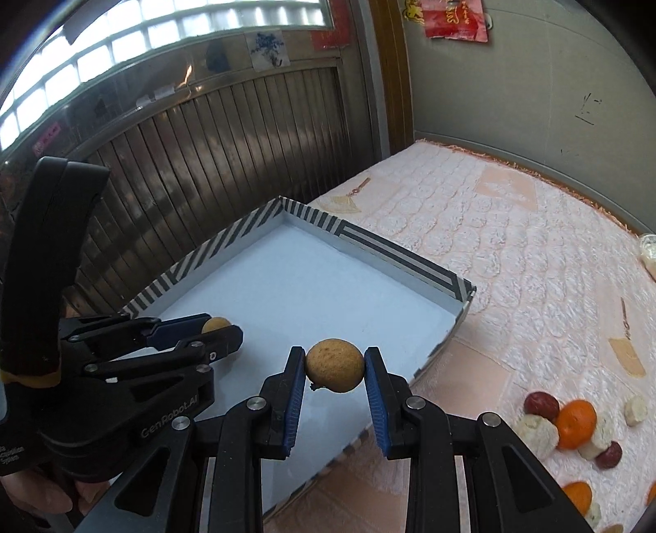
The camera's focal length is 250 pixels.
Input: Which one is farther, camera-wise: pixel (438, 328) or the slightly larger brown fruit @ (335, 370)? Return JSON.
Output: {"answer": "pixel (438, 328)"}
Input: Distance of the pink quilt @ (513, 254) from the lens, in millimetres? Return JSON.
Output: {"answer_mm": 205}
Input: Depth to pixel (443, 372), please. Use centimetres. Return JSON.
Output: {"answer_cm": 14.8}
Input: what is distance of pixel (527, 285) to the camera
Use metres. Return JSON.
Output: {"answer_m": 0.178}
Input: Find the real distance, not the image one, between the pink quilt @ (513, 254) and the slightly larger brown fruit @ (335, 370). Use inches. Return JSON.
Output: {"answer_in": 8.7}
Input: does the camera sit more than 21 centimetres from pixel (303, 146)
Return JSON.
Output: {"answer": true}
